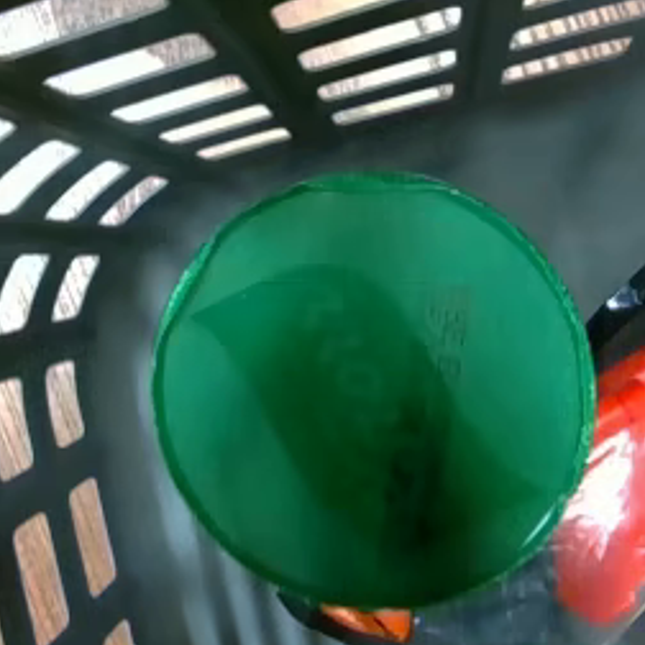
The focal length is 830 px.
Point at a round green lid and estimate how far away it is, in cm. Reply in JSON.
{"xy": [377, 387], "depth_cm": 12.8}
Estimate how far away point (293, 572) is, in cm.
13.0
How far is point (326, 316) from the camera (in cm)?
12.9
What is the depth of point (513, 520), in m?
0.124
